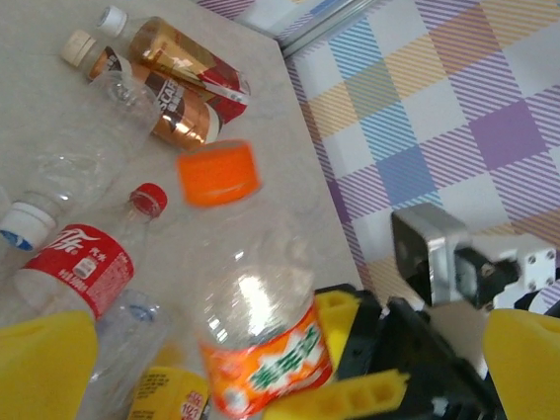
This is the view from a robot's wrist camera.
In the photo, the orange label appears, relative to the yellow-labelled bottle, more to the right.
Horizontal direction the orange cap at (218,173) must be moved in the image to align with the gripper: right.
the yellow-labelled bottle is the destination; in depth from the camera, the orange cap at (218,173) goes farther
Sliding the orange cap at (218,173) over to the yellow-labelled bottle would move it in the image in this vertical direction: down.
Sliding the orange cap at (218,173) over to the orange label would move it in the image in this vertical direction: down.
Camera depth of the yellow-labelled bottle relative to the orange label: farther.
